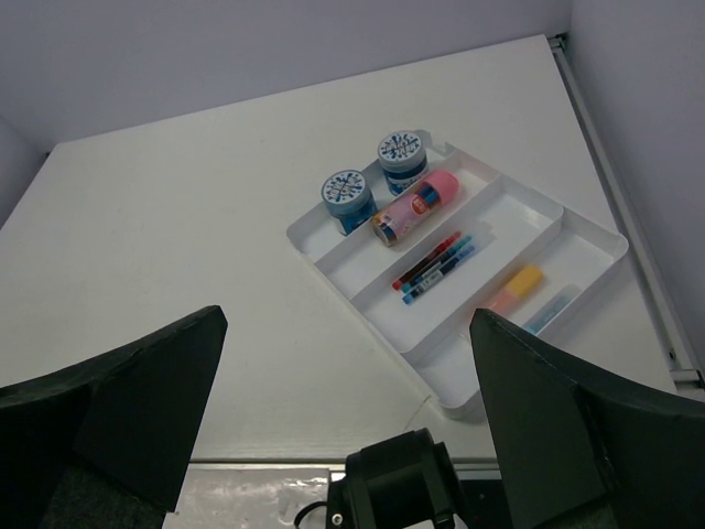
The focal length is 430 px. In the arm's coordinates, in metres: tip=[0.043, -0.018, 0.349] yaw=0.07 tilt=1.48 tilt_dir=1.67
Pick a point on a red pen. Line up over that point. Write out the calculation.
Red pen: at (452, 239)
Where the gripper would land: (455, 474)
Gap right in the picture ≈ 0.027 m
Gap up in the picture ≈ 0.273 m
Picture right, in the arm's axes = (cos(yaw), sin(yaw)) = (cos(0.07), sin(0.07)) = (0.998, 0.070)
Picture up, in the arm's axes = (-sin(yaw), cos(yaw)) = (-0.070, 0.998)
Move = gap right * picture right + gap up * picture up = 0.027 * (0.998, 0.070) + 0.273 * (-0.070, 0.998) = (0.008, 0.274) m
New position = tip + move = (0.043, -0.018) + (0.008, 0.274) = (0.051, 0.256) m
Distance to move = sqrt(0.008^2 + 0.274^2) = 0.274 m
Lined up to begin with (within 0.02 m)? 0.274 >= 0.02, so no
